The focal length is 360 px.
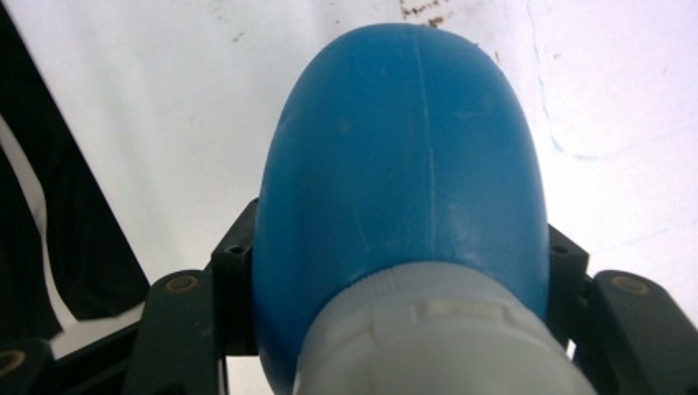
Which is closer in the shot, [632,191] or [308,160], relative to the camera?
[308,160]

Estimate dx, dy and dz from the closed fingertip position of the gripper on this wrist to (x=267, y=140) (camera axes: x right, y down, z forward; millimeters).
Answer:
(-62, -43, 122)

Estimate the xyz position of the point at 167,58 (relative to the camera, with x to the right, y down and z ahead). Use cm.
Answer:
(-11.2, -8.5, 21.9)

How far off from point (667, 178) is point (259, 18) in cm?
29.8

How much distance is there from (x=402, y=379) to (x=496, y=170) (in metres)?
0.044

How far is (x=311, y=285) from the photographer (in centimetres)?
6.7

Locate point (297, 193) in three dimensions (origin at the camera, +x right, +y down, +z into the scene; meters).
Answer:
(-0.010, -0.001, 0.070)

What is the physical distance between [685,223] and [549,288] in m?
0.272

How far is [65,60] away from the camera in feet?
0.712

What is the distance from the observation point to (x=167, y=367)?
0.054 m

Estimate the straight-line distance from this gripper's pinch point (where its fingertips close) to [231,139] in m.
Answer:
0.154

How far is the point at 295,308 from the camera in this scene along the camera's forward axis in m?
0.068

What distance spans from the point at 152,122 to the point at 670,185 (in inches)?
14.13

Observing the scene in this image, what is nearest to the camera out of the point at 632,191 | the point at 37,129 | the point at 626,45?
the point at 626,45

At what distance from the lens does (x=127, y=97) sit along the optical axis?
0.736 feet

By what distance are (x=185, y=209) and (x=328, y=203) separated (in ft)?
0.681

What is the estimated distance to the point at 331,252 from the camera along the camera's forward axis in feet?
0.216

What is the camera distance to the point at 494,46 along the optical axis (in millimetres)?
225

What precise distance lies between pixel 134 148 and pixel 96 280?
7.50 inches

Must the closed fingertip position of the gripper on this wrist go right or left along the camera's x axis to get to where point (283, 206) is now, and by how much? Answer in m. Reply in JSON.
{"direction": "left", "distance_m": 0.022}

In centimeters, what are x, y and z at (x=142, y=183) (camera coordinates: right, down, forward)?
(-13.8, -0.9, 23.9)

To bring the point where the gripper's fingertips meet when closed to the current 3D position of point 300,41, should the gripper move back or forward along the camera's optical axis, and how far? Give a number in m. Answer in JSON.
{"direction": "forward", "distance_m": 0.107}

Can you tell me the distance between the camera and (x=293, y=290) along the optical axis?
68 mm

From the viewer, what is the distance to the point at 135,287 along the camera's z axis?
36.2 cm

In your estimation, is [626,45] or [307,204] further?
[626,45]

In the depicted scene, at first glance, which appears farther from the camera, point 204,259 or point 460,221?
point 204,259

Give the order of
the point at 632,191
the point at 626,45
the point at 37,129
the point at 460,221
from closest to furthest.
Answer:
the point at 460,221 < the point at 626,45 < the point at 632,191 < the point at 37,129
